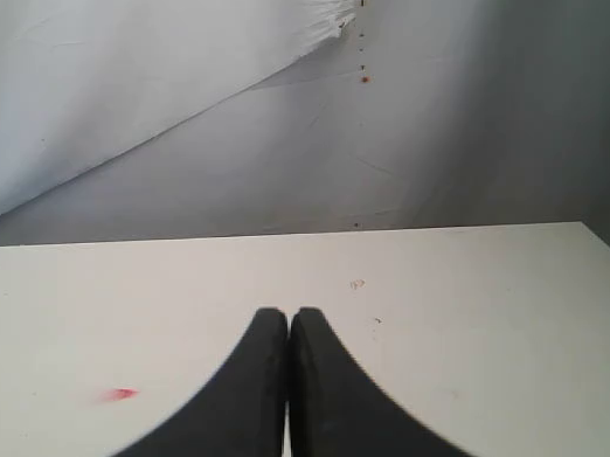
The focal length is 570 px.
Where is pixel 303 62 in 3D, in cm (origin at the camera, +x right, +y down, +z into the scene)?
(-0.3, -25.2, 87.3)

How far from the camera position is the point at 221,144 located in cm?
92.1

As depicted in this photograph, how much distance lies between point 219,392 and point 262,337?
0.78 inches

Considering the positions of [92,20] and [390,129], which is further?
[390,129]

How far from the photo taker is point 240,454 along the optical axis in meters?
0.06

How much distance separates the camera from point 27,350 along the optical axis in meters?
0.51

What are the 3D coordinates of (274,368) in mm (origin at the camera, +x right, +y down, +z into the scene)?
(-5, 22, 90)

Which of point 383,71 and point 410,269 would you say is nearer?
point 410,269

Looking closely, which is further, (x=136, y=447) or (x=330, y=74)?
(x=330, y=74)

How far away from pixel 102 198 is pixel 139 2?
12.56 inches

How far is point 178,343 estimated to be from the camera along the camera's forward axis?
0.51 meters

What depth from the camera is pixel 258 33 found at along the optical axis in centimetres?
84.5

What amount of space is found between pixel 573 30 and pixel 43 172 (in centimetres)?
84.0

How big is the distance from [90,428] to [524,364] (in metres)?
0.34

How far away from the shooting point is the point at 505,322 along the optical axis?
53.6 cm

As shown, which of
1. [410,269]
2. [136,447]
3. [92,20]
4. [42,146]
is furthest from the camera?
[42,146]

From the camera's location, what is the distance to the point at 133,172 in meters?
0.93

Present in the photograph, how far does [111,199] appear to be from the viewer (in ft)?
3.11

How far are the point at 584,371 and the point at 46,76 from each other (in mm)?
784

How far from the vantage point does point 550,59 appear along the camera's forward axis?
35.07 inches

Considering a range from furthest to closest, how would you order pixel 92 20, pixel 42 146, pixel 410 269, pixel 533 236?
pixel 42 146 → pixel 92 20 → pixel 533 236 → pixel 410 269

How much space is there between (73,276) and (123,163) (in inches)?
13.23

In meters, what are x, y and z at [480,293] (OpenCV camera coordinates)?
(0.172, 0.064, 0.576)
